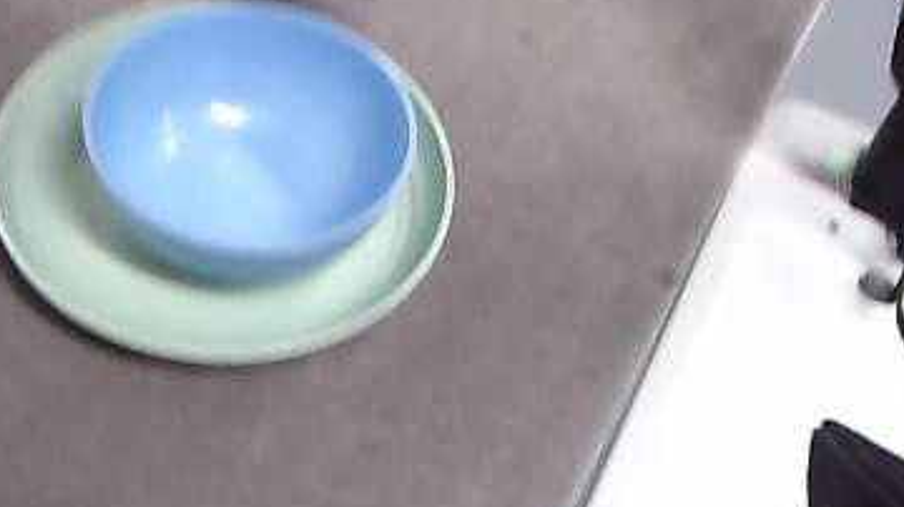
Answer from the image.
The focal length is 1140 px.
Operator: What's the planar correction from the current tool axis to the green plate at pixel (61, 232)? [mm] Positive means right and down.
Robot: [-139, 115]
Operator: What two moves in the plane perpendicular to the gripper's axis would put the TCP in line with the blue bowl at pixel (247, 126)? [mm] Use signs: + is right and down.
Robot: [-68, 90]
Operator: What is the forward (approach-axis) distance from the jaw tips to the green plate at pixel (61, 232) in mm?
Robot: 336
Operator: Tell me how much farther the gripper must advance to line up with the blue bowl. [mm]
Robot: 405
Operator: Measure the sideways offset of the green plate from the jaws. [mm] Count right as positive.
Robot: -139
